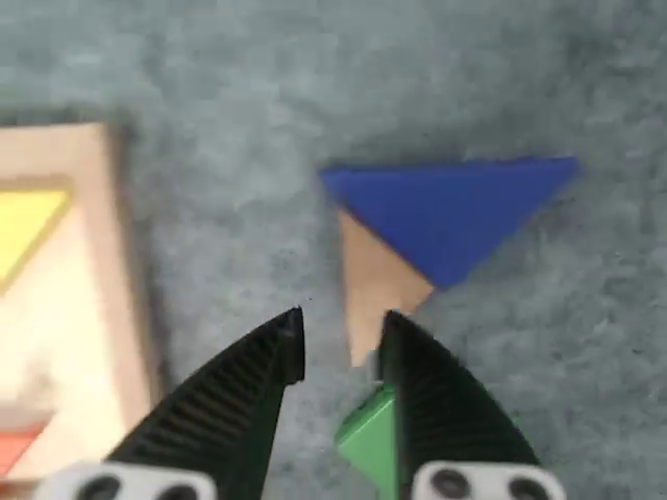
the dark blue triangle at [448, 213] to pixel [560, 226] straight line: 3.3 centimetres.
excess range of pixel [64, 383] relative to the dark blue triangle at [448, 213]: 2.5 centimetres.
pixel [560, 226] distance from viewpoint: 13.2 centimetres.
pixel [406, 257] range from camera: 13.0 centimetres.
